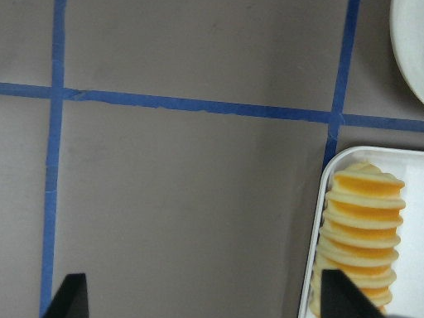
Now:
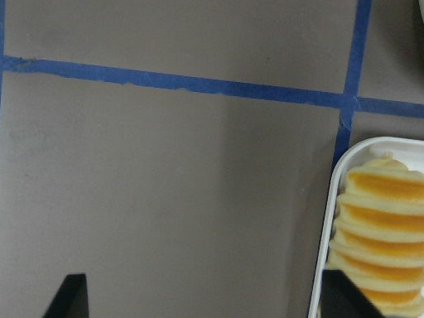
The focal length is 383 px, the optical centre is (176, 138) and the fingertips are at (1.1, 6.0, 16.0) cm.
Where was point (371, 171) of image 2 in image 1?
[352, 173]
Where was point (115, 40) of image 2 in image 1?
[150, 73]
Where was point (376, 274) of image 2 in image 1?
[354, 253]
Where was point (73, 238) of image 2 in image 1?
[117, 228]
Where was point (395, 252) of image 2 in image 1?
[369, 237]
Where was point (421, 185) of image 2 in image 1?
[389, 184]
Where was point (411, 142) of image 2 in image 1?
[385, 150]
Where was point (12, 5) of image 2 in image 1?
[70, 49]
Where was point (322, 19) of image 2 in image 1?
[314, 53]
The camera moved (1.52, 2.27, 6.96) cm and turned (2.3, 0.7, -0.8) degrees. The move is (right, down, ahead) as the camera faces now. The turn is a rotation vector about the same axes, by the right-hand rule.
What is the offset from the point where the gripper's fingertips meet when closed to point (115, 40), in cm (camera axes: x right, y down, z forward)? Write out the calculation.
Match in image 1: (150, 73)
Lens distortion: small
Corrected for the turn = (150, 73) rotated by (-2.3, -0.7, 0.8) degrees = (146, 88)
Shift in y = 88 - 40 = 48 px
Pixels from centre = 88 - 138 = -50 px
Depth = (focal length × move down - pixels from centre × move ahead) / shift = (383 × 2.27 - (-50) × 6.96) / 48 = (869.41 - (-348)) / 48 = 1217.41 / 48 = 25.4 cm
Right of the camera = (x - centre x) × depth / focal length = (115 - 176) × 25.4 / 383 = -4.0 cm
Down from the camera = (y - centre y) × depth / focal length = (40 - 138) × 25.4 / 383 = -6.5 cm
From the fingertips = (right, down, depth) - fingertips = (-4.0, -6.5, 25.4) - (1.1, 6.0, 16.0) = (-5.1, -12.5, 9.4) cm
Is that point where the fingertips would close? no
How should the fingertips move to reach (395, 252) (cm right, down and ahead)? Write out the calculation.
Match in image 1: (369, 237)
Lens distortion: small
Corrected for the turn = (369, 237) rotated by (-2.3, -0.7, 0.8) degrees = (364, 256)
Shift in x = 364 - 395 = -31 px
Pixels from centre = 364 - 176 = 188 px
Depth = (focal length × move right - pixels from centre × move ahead) / shift = (383 × 1.52 - 188 × 6.96) / (-31) = (582.16 - 1308.48) / (-31) = -726.32 / (-31) = 23.4 cm
Right of the camera = (x - centre x) × depth / focal length = (395 - 176) × 23.4 / 383 = 13.4 cm
Down from the camera = (y - centre y) × depth / focal length = (252 - 138) × 23.4 / 383 = 7.0 cm
From the fingertips = (right, down, depth) - fingertips = (13.4, 7.0, 23.4) - (1.1, 6.0, 16.0) = (12.3, 1.0, 7.4) cm
Is that point where the fingertips would close? no
